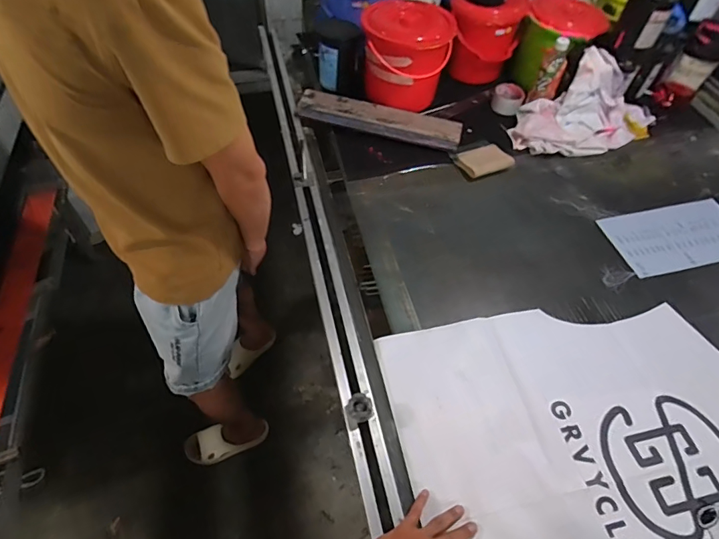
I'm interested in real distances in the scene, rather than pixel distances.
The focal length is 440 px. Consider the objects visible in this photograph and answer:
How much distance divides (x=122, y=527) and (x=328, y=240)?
1.02 metres

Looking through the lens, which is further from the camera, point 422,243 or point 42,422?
point 42,422

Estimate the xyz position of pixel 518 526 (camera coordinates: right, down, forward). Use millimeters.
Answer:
(215, 349, 591)

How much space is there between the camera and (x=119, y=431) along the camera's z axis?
1337 millimetres

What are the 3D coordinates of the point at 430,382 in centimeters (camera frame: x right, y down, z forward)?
(11.6, 18.5, 71.7)

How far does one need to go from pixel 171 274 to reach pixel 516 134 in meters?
0.86

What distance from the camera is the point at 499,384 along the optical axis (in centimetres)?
71.6

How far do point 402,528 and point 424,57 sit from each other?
0.95 metres

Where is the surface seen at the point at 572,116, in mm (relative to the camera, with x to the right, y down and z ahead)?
(531, -382, 1090)

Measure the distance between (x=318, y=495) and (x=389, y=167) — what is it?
95.1cm

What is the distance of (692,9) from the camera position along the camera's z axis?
4.072 feet

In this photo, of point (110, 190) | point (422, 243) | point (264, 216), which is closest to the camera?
point (110, 190)

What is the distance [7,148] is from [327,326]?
820 millimetres

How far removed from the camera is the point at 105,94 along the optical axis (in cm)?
48.7

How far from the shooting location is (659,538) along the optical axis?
59.1 cm

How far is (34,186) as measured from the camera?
3.971 feet

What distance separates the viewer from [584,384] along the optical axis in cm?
71.5

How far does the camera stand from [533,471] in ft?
2.08

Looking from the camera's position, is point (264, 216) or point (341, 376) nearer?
point (341, 376)

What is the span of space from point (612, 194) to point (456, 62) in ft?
1.76

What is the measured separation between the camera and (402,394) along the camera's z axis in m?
0.70

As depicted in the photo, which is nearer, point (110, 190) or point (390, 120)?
point (110, 190)

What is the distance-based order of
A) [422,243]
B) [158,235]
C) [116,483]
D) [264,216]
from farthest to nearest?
[116,483] → [422,243] → [264,216] → [158,235]
